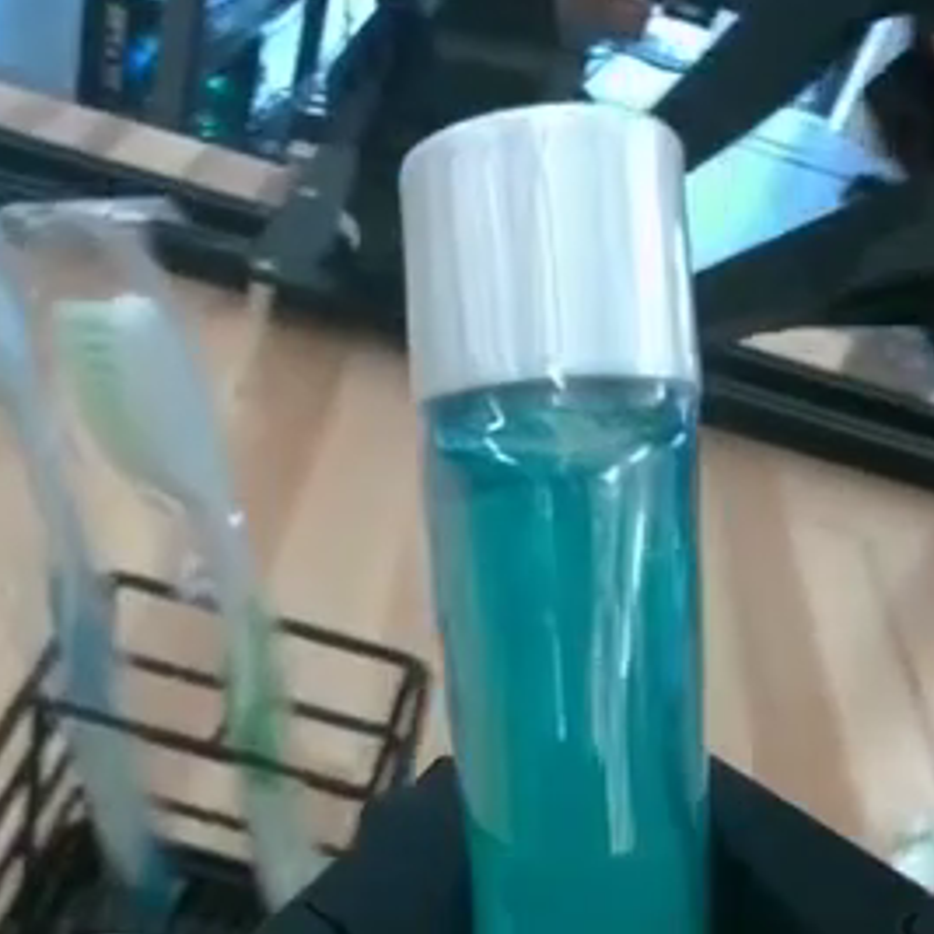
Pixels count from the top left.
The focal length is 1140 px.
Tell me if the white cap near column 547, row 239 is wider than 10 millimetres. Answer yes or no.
yes
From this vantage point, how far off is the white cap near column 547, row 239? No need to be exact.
82 millimetres
